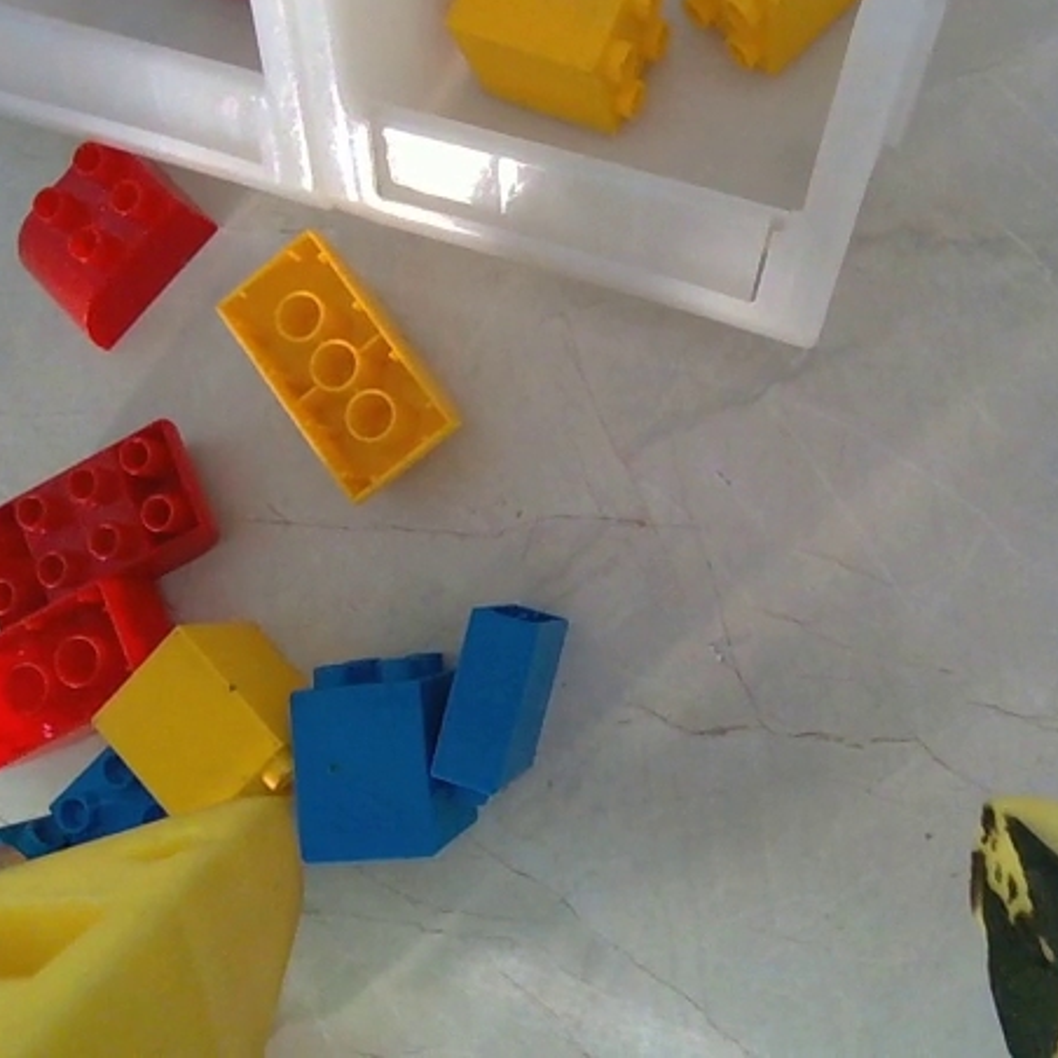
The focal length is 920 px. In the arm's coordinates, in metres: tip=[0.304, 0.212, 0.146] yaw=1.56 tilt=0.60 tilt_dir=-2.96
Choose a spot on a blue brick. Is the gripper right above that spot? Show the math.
Blue brick: pixel (373, 801)
Where the gripper would land: (704, 715)
Error right in the picture ≈ -0.072 m
Error up in the picture ≈ -0.016 m
Picture right, in the arm's axes = (cos(yaw), sin(yaw)) = (cos(1.56), sin(1.56)) = (0.011, 1.000)
Picture up, in the arm's axes = (-sin(yaw), cos(yaw)) = (-1.000, 0.011)
Move = error right × picture right + error up × picture up = -0.072 × (0.011, 1.000) + (-0.016) × (-1.000, 0.011) = (0.015, -0.072) m
Target = tip + move = (0.304, 0.212) + (0.015, -0.072) = (0.319, 0.140) m
Distance to move = √(0.015² + (-0.072)²) = 0.074 m
Lined up (within 0.02 m)? 0.074 ≥ 0.02, so no
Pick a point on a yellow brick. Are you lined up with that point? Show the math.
Yellow brick: pixel (560, 26)
Where the gripper would land: (704, 715)
Error right in the picture ≈ -0.026 m
Error up in the picture ≈ 0.156 m
Picture right, in the arm's axes = (cos(yaw), sin(yaw)) = (cos(1.56), sin(1.56)) = (0.011, 1.000)
Picture up, in the arm's axes = (-sin(yaw), cos(yaw)) = (-1.000, 0.011)
Move = error right × picture right + error up × picture up = -0.026 × (0.011, 1.000) + 0.156 × (-1.000, 0.011) = (-0.156, -0.024) m
Target = tip + move = (0.304, 0.212) + (-0.156, -0.024) = (0.148, 0.188) m
Distance to move = √((-0.156)² + (-0.024)²) = 0.158 m
Lined up (within 0.02 m)? 0.158 ≥ 0.02, so no
